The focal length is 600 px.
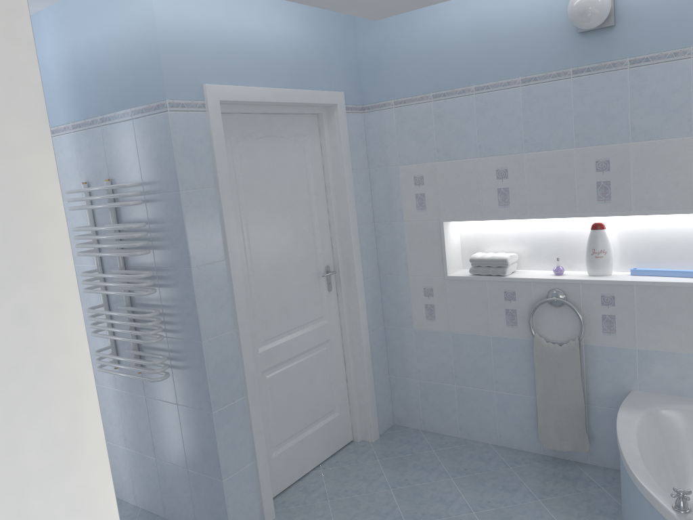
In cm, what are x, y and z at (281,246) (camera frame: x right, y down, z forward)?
(-35, -7, 323)

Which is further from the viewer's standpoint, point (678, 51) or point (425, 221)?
point (425, 221)

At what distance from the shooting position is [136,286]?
265cm

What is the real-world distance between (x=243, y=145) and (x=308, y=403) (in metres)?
1.49

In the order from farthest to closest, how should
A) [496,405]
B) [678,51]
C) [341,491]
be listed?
[496,405] > [341,491] > [678,51]

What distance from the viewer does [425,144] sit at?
3.42m

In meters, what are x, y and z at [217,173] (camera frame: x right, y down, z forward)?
(-0.58, -0.39, 2.70)

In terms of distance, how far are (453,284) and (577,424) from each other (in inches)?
38.8

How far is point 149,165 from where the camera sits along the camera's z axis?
2644 mm

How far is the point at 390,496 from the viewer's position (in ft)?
10.2

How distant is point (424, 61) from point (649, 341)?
187 centimetres

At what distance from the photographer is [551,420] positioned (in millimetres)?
3192

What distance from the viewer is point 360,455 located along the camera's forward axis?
3.57 metres

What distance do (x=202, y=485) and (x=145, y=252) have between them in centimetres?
115

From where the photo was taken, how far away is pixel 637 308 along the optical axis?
291 centimetres

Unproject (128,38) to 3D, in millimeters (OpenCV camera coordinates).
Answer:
(-931, -948, 2568)

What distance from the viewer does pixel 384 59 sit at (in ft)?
11.4

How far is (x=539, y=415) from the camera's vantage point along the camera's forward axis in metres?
3.23

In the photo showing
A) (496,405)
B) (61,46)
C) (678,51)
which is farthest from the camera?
(496,405)

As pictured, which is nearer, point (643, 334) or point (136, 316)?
point (136, 316)

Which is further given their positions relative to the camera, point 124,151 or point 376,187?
point 376,187

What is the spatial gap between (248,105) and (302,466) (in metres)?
1.98

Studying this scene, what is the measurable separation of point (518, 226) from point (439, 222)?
442 mm
